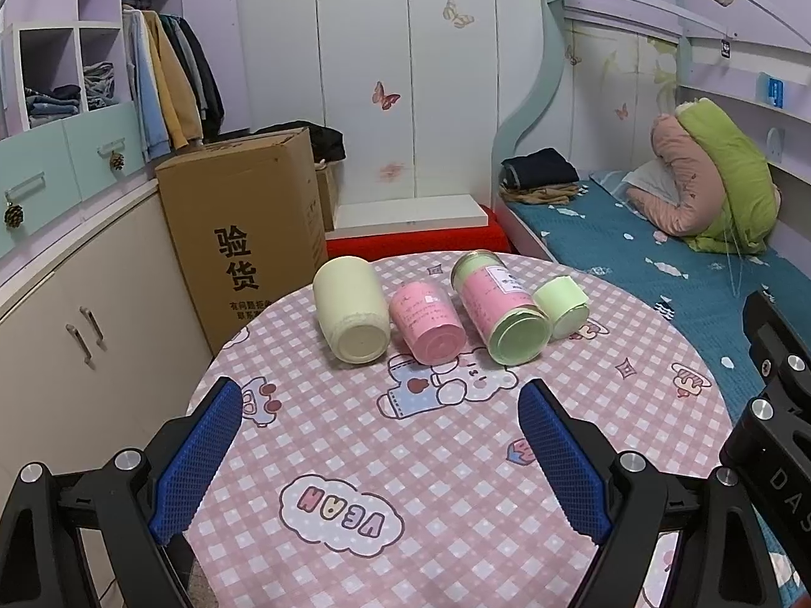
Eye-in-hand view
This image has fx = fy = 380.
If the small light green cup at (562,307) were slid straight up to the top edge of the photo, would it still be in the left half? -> no
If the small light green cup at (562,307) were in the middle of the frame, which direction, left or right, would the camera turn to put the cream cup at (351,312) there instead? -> left
